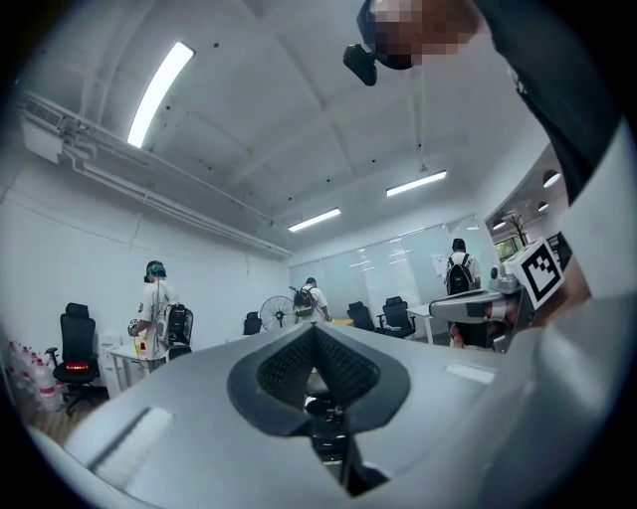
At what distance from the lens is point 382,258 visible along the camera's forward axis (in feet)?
11.906

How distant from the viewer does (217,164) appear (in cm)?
238.8

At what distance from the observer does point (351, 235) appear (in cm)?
412.3

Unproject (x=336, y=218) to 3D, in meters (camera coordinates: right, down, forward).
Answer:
(0.646, -1.045, 4.401)

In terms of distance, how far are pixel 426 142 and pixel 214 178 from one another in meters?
4.728

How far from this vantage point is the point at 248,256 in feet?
12.253

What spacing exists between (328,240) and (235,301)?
2973mm

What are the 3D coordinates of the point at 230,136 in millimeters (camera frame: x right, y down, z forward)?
(-1443, -1986, 1970)

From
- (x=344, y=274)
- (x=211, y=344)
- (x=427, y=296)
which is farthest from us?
(x=344, y=274)

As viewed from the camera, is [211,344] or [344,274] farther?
[344,274]

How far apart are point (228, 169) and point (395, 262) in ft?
14.198

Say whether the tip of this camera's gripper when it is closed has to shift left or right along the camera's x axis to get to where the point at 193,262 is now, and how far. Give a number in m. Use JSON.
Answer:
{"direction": "left", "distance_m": 2.338}

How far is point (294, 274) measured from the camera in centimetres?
472.5

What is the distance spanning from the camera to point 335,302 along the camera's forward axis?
3.930 meters

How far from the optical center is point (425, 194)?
3.330 m

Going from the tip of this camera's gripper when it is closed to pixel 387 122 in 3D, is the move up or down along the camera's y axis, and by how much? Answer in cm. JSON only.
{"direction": "up", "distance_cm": 250.5}

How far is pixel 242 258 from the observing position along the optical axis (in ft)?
11.608

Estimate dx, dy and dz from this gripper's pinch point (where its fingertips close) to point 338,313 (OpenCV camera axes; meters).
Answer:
(0.624, 1.579, 3.722)

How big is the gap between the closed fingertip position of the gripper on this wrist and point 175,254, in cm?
321.8

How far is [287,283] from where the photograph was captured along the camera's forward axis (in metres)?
4.829

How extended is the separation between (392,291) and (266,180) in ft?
12.992

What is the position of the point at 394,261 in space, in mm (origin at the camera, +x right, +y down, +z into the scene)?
(1973, 224, 3477)

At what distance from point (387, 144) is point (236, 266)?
4361mm

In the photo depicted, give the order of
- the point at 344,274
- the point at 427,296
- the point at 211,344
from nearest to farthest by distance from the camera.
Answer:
1. the point at 211,344
2. the point at 427,296
3. the point at 344,274

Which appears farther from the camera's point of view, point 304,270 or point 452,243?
point 304,270

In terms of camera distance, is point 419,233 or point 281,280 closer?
point 419,233

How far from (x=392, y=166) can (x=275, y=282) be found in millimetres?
4323
